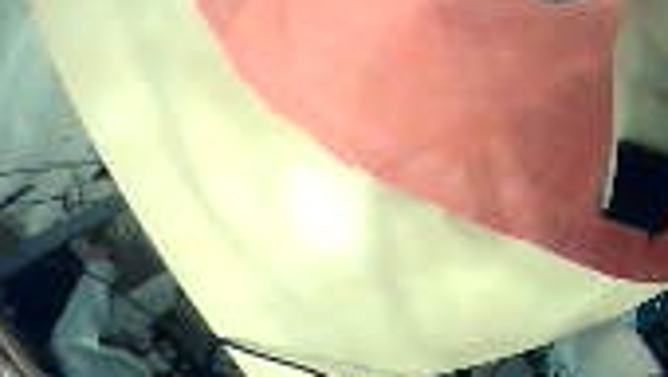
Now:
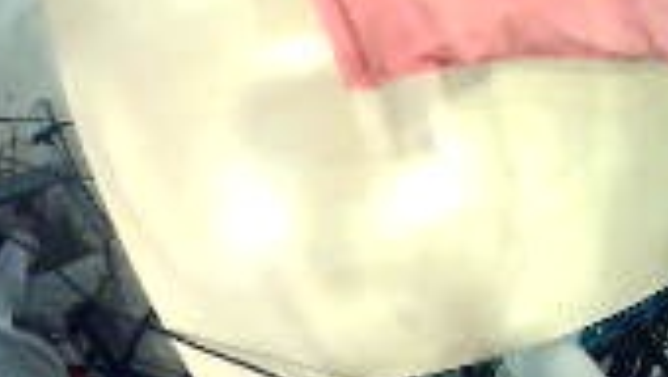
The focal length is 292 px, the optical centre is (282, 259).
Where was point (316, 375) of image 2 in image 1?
[367, 373]
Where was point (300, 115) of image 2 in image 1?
[300, 146]
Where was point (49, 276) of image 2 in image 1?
[129, 295]
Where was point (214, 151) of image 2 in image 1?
[234, 189]
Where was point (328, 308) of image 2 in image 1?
[359, 312]
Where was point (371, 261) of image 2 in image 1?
[391, 266]
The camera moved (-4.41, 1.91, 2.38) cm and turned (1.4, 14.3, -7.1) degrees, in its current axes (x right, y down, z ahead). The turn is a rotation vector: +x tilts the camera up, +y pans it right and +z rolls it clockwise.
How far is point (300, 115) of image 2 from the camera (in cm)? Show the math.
In image 1: (300, 146)
Lens distortion: too large to triangulate
Estimated depth ~ 19.8 cm
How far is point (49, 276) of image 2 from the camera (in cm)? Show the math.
In image 1: (129, 295)
Lens distortion: too large to triangulate
Estimated depth ~ 80.6 cm
